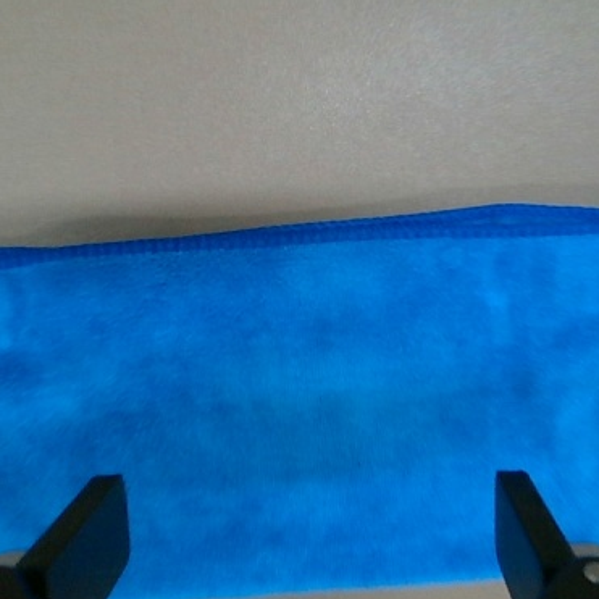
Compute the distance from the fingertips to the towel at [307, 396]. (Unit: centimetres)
7.9 centimetres.
